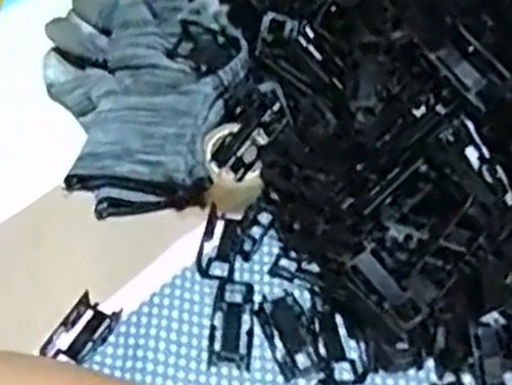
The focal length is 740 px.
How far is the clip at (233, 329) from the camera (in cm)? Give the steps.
Opposite edges: (237, 280), (228, 365)
Real size ≈ 3.8 cm
Size in the image = √((237 - 228)² + (365 - 280)²) = 85 px
Distance from the camera = focal length × real size / size in the image = 740 × 3.8 / 85 = 33.1 cm
